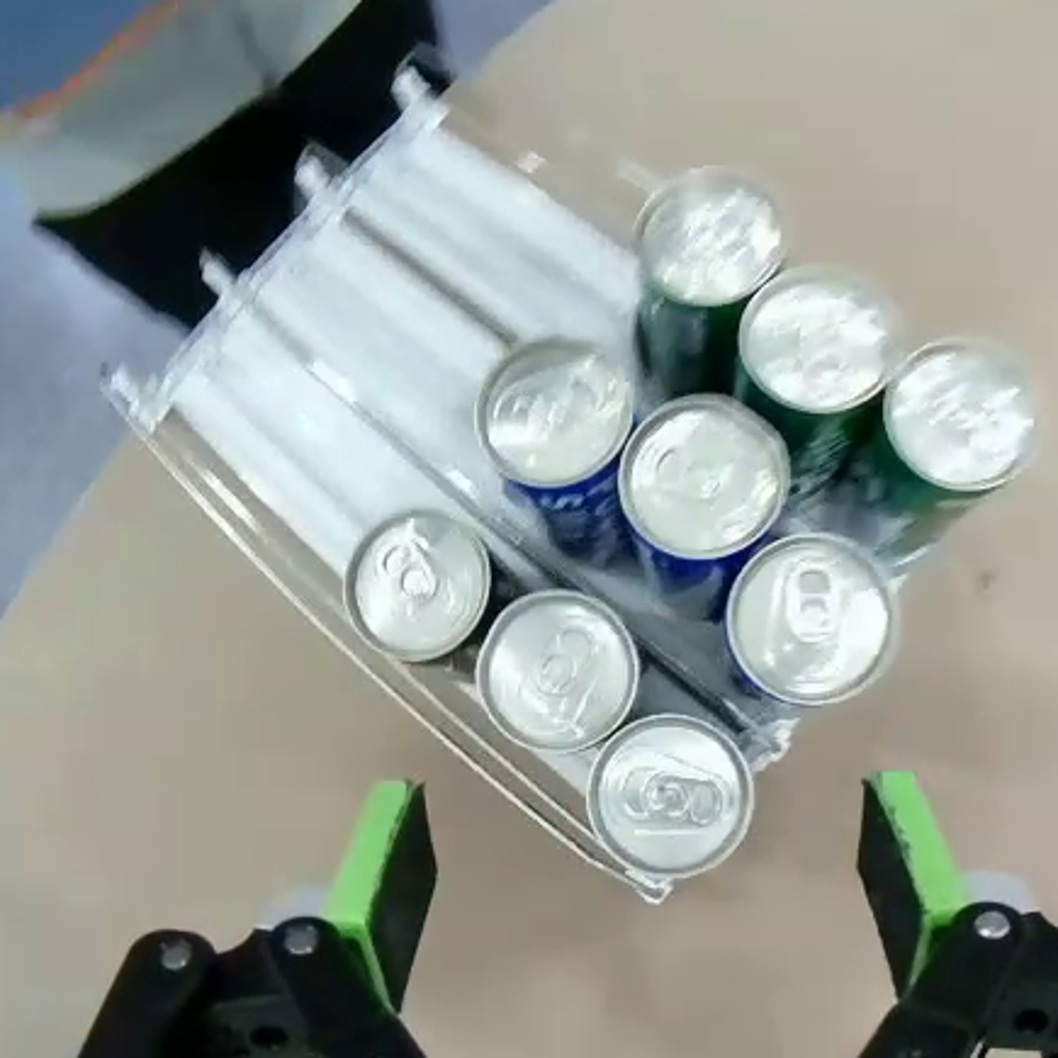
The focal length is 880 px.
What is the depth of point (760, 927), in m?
0.37
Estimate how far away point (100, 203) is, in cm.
48.4
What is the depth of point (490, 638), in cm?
28.3
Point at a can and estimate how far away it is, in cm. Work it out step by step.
Pixel: (670, 796)
Edges: (587, 795), (752, 795)
Span in the image = 752 - 587 = 165 px
Real span: about 5.2 cm
Distance from the camera = focal length * real span / span in the image = 880 * 5.2 / 165 = 27.7 cm
